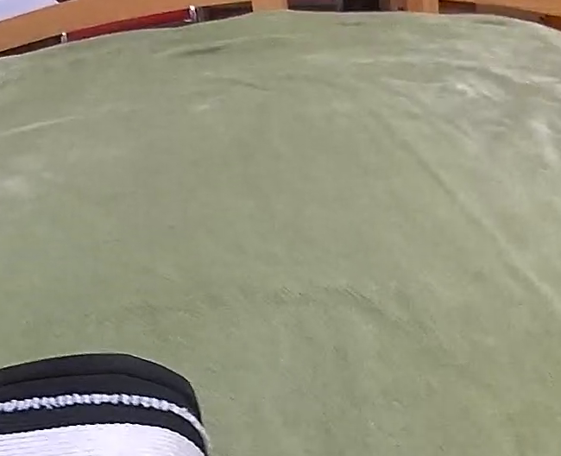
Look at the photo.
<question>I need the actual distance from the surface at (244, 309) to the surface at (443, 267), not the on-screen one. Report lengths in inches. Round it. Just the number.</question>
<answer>4</answer>
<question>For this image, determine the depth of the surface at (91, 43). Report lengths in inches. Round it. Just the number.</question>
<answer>33</answer>
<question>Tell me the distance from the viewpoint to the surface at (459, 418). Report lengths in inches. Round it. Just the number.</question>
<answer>7</answer>
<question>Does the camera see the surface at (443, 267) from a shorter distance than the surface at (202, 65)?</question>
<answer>yes</answer>
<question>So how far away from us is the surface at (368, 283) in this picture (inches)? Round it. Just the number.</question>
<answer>10</answer>
